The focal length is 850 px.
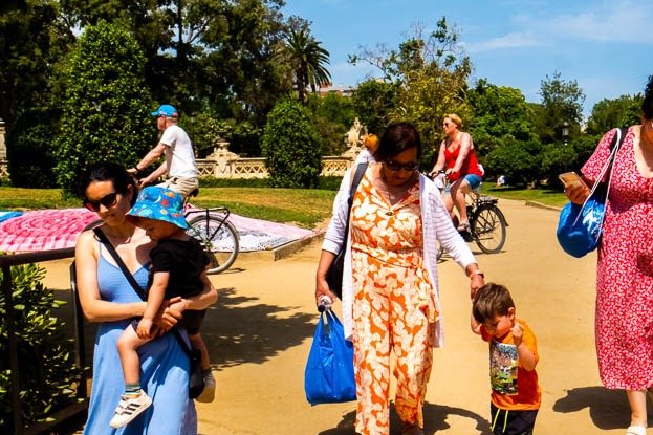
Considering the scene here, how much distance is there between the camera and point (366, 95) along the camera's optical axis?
4853 cm

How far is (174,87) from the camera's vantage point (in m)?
43.1

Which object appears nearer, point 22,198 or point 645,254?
point 645,254

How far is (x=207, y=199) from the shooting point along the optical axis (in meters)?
18.2

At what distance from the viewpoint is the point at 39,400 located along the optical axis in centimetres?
517

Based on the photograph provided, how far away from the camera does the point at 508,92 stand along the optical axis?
52749 mm

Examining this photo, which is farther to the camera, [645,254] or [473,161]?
[473,161]

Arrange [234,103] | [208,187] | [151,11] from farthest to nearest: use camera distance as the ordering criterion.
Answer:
1. [234,103]
2. [151,11]
3. [208,187]

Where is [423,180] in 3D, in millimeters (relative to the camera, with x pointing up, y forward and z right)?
(192, 4438, 514)

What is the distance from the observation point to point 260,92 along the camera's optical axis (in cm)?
4945

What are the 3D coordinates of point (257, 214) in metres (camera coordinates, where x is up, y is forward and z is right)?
(0.04, 16.24, -1.27)

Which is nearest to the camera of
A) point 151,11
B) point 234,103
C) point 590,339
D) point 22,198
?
point 590,339

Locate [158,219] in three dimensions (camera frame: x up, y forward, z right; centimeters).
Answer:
(-2, 384, -72)

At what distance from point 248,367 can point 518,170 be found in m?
32.4

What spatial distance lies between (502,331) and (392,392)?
77 cm

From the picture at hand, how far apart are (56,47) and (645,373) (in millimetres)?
36950

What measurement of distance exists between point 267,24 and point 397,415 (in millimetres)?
39846

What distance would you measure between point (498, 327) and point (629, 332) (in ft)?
3.18

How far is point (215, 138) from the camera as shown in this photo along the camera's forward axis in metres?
45.8

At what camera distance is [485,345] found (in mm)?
6977

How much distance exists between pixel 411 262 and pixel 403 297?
187 mm

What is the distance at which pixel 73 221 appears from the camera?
1282cm

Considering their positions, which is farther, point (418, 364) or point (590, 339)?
point (590, 339)
